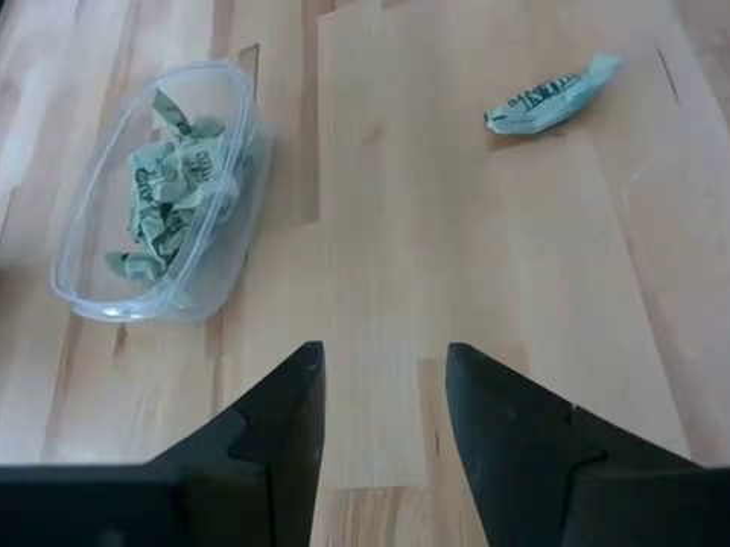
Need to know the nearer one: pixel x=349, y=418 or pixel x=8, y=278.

Should be pixel x=349, y=418.

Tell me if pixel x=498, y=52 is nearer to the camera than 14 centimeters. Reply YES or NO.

NO

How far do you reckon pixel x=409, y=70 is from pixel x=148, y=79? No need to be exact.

Roughly 22 centimeters in a straight line.

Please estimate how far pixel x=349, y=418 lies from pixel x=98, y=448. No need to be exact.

I'd say 14 centimeters.

